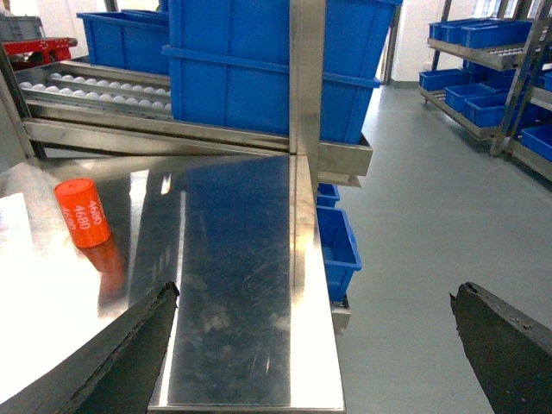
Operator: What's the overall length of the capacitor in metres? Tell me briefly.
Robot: I'd say 0.093 m.
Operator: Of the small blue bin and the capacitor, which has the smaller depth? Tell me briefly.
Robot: Should be the capacitor.
